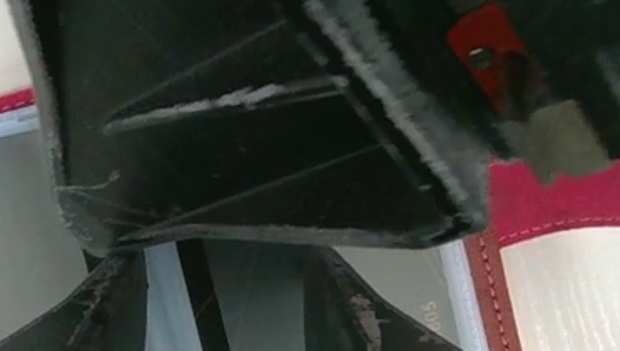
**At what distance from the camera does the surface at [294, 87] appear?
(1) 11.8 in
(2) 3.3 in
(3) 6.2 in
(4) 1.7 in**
2

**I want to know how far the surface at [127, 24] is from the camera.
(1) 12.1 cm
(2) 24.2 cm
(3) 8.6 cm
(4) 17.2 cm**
3

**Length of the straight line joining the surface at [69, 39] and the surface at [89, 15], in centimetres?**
0.5 cm

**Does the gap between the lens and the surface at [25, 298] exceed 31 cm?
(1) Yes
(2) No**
2

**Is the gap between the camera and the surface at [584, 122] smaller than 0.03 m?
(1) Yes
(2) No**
2

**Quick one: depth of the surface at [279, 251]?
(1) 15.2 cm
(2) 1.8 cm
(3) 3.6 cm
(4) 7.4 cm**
1

